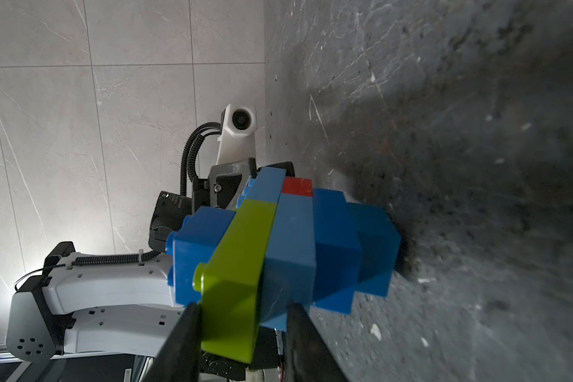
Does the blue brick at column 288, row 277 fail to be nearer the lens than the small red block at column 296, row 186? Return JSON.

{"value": "no"}

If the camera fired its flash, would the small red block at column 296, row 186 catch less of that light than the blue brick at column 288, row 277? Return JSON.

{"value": "yes"}

